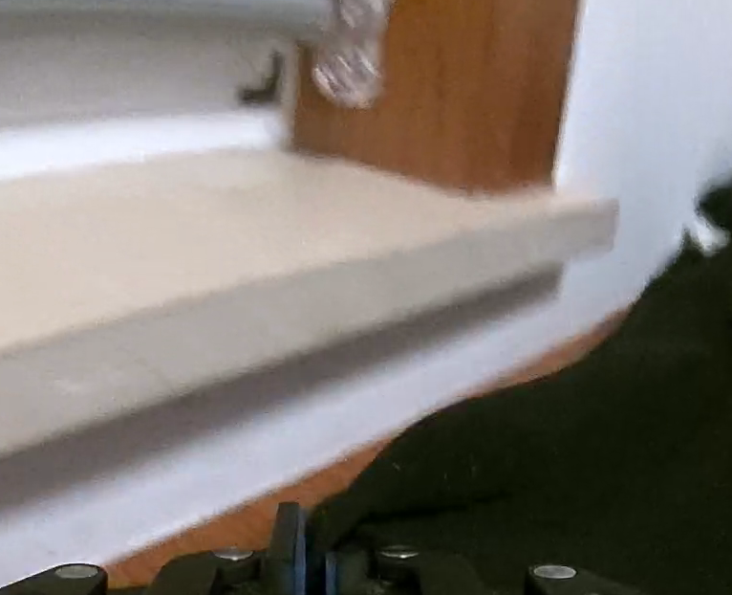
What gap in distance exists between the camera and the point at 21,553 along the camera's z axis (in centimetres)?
19.8

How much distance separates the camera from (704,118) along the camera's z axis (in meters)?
0.580

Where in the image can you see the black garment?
(730, 459)

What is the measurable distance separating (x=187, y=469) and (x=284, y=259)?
9.1cm

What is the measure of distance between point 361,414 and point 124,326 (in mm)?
170

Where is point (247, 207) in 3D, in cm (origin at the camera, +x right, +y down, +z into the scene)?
(-4.1, -3.2, 24.9)

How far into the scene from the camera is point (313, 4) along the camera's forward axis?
292 mm

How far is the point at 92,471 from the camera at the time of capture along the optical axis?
21.2 cm

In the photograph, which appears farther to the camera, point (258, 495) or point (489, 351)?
point (489, 351)

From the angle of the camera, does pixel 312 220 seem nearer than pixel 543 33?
Yes

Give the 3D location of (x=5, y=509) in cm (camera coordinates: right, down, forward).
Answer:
(-10.8, 6.3, 18.9)

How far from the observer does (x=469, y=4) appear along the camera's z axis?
0.280 meters

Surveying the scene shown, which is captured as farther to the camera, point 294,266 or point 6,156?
point 6,156

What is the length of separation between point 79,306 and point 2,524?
0.086 m

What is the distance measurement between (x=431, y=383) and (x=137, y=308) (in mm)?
213

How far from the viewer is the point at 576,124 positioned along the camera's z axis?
0.387 m

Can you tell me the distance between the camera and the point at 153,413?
0.225m

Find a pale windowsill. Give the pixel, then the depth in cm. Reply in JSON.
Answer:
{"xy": [13, 316], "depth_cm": 14.8}

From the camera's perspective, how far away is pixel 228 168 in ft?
0.970
